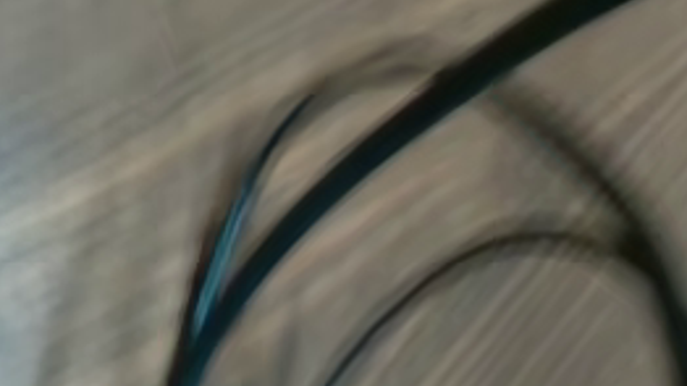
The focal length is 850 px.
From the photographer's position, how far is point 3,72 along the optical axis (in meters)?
0.161

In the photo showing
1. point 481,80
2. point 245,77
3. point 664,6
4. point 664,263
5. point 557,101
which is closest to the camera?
point 245,77

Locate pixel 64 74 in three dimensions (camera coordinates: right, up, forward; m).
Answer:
(-0.055, 0.023, 0.169)

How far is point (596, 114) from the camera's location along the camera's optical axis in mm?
278

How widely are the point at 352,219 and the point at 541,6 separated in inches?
4.14

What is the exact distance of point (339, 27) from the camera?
0.215 meters

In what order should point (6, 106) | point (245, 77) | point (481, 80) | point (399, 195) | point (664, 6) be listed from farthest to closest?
point (664, 6), point (481, 80), point (399, 195), point (245, 77), point (6, 106)

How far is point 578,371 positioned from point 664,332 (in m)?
0.049

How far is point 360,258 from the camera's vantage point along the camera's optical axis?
208 millimetres

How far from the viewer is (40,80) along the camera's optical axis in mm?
166

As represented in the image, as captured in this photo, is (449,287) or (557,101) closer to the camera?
(449,287)

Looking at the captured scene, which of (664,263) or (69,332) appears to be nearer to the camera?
(69,332)

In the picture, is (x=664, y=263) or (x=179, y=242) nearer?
(x=179, y=242)

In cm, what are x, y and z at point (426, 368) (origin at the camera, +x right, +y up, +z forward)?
(2.1, -4.5, 21.7)

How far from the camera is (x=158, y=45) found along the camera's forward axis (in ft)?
0.600

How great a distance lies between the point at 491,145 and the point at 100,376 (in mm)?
129

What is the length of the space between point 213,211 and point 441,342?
0.242ft

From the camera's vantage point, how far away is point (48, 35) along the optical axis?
16.8 centimetres

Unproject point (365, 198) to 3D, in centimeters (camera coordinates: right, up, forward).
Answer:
(0.5, -0.2, 21.2)

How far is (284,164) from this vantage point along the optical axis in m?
0.198

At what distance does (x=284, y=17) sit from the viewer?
0.671 ft

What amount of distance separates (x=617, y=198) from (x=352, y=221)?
0.367 feet

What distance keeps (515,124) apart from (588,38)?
52 mm
